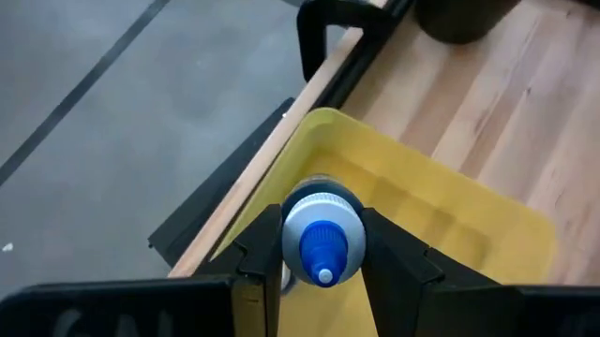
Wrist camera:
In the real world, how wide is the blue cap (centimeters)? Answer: approx. 1.3 cm
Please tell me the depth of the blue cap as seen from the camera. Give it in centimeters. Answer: approx. 8.1 cm
